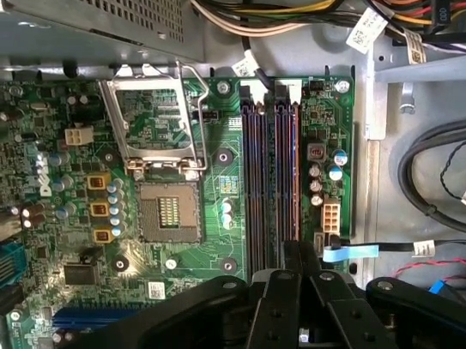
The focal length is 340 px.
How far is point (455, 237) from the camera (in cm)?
22.7
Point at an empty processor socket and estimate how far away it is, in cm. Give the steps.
Pixel: (168, 213)
Endpoints: (140, 213), (199, 212)
Apparent size = sqrt((199 - 140)**2 + (213 - 212)**2) = 59 px
Real size ~ 3.9 cm
Depth = focal length * real size / apparent size = 340 * 3.9 / 59 = 22.5 cm
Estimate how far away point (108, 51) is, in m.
0.14
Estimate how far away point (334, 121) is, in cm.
20.8
